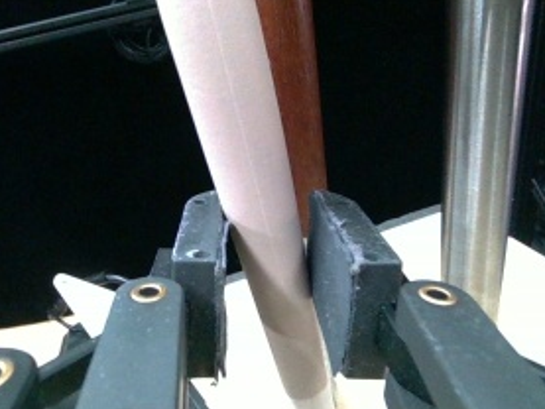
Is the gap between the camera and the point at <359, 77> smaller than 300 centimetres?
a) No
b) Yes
b)

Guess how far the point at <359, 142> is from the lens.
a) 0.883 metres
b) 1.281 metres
b)

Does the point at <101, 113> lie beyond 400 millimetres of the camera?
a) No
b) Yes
b)

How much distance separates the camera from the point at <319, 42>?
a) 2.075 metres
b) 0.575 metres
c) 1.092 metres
c)

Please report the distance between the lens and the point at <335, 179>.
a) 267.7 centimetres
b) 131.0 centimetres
b)

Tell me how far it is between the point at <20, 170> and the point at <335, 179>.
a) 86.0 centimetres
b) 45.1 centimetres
a)

